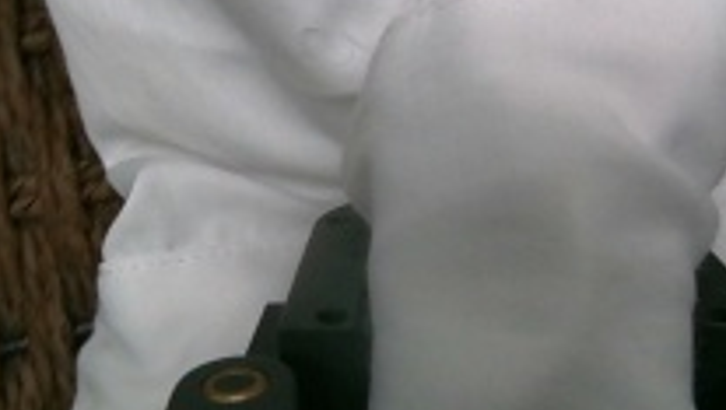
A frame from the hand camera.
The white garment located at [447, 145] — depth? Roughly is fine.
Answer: About 77 millimetres.
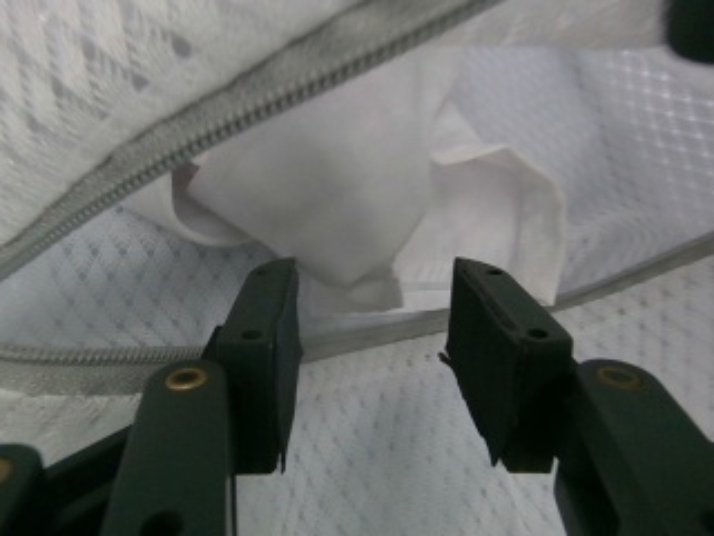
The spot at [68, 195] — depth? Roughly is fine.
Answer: About 71 millimetres.
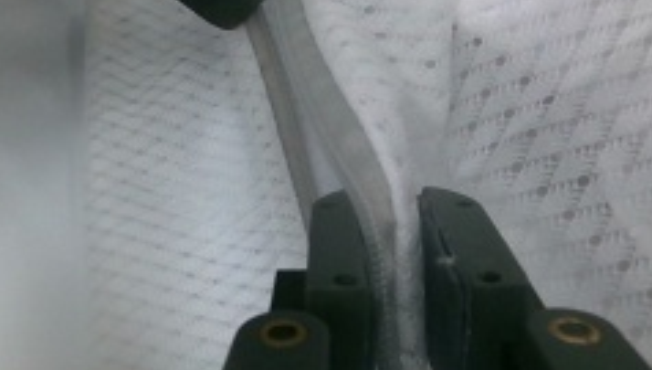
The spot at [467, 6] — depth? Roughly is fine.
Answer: About 171 millimetres.
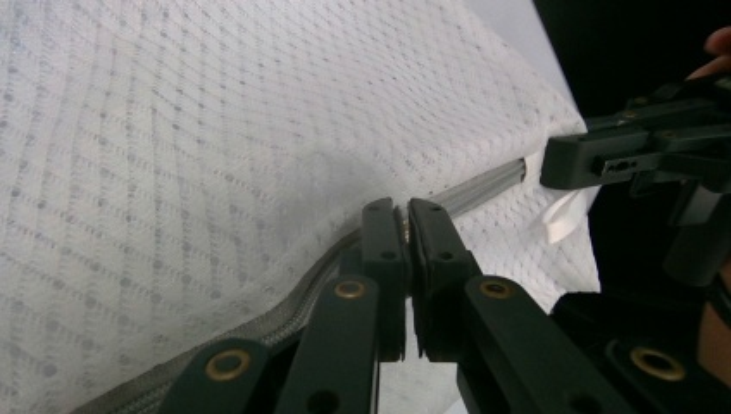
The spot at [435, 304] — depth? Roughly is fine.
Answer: About 74 millimetres.
